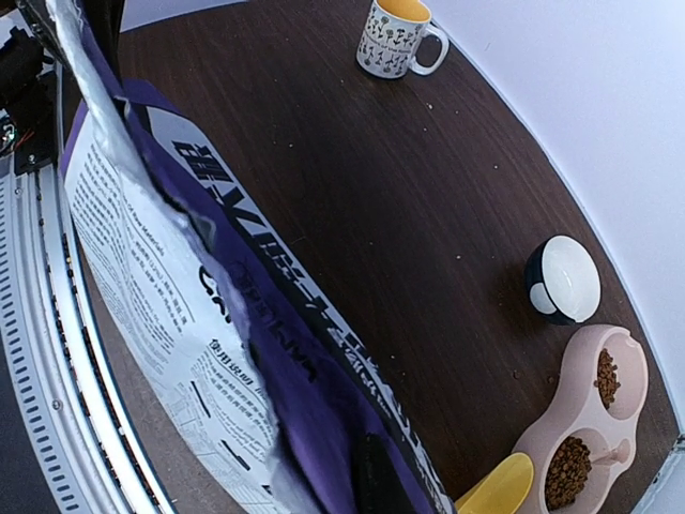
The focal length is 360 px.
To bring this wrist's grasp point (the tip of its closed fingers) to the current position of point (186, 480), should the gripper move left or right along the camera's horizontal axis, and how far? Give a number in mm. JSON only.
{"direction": "left", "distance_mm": 157}

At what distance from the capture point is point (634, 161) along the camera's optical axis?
43.5cm

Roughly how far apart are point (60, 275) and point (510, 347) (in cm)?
53.7

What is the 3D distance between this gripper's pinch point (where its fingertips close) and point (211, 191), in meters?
0.104

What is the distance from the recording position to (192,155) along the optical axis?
0.144 meters

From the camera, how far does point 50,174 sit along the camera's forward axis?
13.88 inches

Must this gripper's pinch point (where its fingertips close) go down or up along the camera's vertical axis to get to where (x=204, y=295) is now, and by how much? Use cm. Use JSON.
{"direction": "up", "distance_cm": 4.2}

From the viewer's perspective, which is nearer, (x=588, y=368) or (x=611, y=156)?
(x=588, y=368)

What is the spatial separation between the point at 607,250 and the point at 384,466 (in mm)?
633

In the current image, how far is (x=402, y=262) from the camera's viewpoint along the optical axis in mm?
416

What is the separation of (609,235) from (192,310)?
25.72 inches

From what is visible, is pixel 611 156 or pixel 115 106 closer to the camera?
pixel 115 106

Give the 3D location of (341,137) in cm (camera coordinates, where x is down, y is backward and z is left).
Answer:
(-15.4, -46.4, 0.8)

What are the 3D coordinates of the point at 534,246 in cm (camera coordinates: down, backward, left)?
(-1.1, -47.5, -26.8)

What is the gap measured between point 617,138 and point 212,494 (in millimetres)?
718

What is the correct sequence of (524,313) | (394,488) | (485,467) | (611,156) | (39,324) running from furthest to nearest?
1. (611,156)
2. (524,313)
3. (485,467)
4. (39,324)
5. (394,488)

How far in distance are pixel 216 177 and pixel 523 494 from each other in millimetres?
401

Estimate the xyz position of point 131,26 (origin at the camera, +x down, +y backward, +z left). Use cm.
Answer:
(-40.7, -47.8, 38.7)

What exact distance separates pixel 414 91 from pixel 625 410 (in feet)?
1.892

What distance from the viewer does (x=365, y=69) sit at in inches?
20.44

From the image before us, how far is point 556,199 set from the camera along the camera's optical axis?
1.722 ft

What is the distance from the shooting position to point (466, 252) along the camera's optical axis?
44.3 cm

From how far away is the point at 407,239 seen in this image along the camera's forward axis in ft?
1.406

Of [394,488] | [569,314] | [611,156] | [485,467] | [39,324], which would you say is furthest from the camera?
[611,156]

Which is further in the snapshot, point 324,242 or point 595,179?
point 595,179

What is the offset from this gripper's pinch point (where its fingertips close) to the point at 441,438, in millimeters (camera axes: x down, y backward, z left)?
(144, -258, -99)

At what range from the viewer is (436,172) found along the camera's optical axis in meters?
0.479
